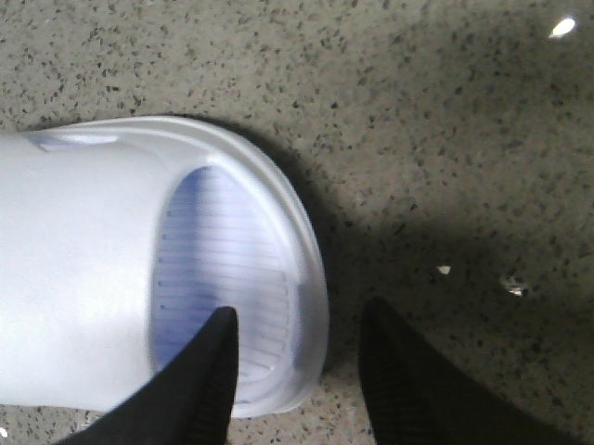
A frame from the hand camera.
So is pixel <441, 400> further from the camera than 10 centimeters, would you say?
no
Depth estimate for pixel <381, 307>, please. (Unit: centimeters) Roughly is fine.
11
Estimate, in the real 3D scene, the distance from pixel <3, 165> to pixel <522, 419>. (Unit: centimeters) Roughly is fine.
15
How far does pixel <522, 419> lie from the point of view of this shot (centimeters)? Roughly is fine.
7
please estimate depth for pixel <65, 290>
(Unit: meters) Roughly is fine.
0.13
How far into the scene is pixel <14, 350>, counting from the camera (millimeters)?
135
